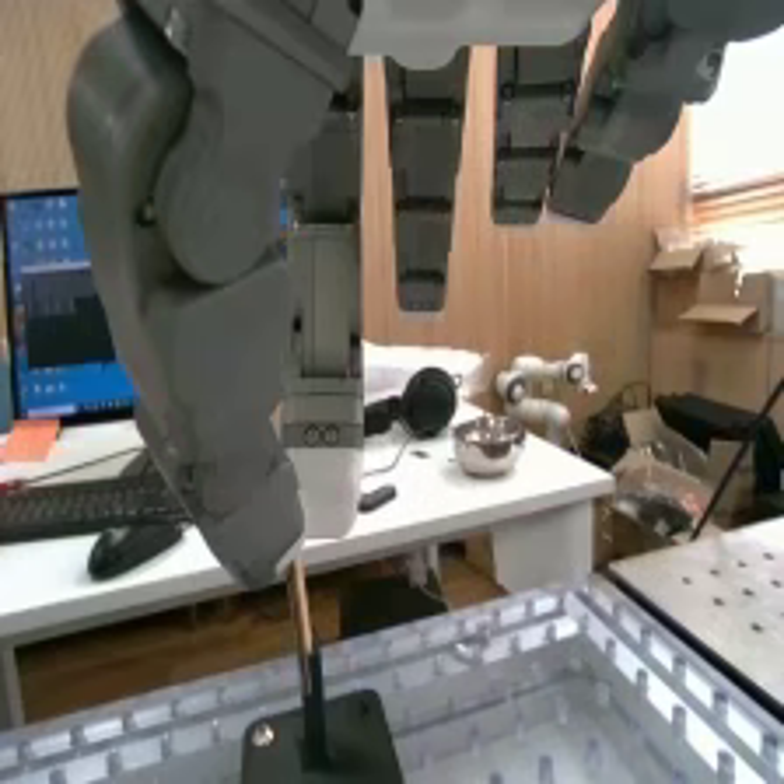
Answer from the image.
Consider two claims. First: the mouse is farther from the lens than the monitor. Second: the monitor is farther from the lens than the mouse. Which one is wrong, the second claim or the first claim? The first claim.
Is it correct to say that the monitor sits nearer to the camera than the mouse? No.
